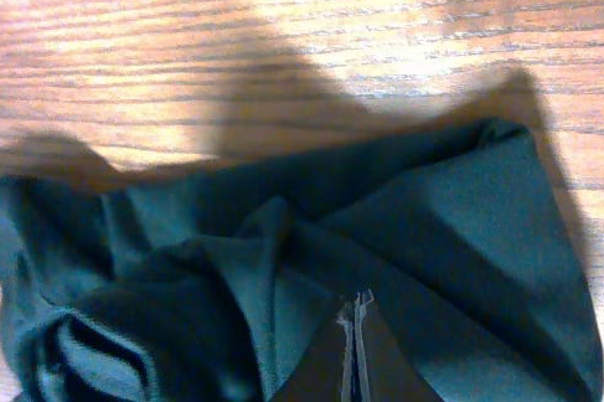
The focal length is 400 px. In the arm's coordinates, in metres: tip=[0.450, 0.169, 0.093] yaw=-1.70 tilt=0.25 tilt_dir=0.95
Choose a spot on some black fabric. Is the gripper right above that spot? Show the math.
Black fabric: pixel (171, 279)
Spot straight below the gripper: (396, 196)
Offset right in the picture ≈ -0.083 m
Offset up in the picture ≈ -0.026 m
Picture right, in the arm's axes = (cos(yaw), sin(yaw)) = (cos(-1.70), sin(-1.70)) = (-0.129, -0.992)
Picture up, in the arm's axes = (-sin(yaw), cos(yaw)) = (0.992, -0.129)
Move = offset right × picture right + offset up × picture up = -0.083 × (-0.129, -0.992) + (-0.026) × (0.992, -0.129) = (-0.015, 0.086) m
Target = tip + move = (0.450, 0.169) + (-0.015, 0.086) = (0.435, 0.255) m
Distance to move = √((-0.015)² + 0.086²) = 0.087 m
Lined up (within 0.02 m)? 0.087 ≥ 0.02, so no
